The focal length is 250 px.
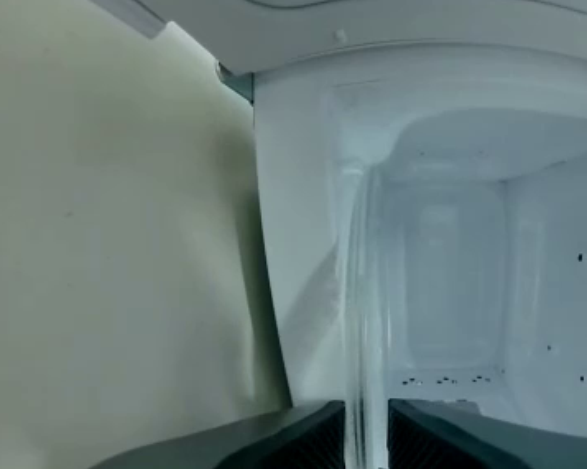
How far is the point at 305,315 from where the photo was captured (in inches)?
3.88

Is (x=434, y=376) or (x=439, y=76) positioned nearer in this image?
(x=439, y=76)

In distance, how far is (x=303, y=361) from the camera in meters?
0.098

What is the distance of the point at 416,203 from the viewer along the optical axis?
290 millimetres

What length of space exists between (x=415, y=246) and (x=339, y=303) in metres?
0.246

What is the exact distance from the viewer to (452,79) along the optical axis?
0.079 meters

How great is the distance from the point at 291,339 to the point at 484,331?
0.327 metres

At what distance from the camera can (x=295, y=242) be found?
0.329ft

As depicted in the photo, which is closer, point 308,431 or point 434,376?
point 308,431

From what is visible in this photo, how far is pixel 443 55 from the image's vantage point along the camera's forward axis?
2.96 inches

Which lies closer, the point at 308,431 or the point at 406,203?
the point at 308,431

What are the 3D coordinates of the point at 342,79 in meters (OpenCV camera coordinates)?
(0.016, -0.061, 0.091)

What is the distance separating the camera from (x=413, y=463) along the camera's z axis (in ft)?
0.185

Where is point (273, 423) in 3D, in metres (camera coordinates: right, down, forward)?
(-0.010, 0.064, 0.072)

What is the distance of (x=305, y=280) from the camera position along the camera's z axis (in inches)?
3.89

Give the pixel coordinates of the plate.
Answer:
[364, 306]

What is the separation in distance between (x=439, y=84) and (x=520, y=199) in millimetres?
232

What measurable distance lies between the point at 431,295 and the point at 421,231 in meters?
0.091
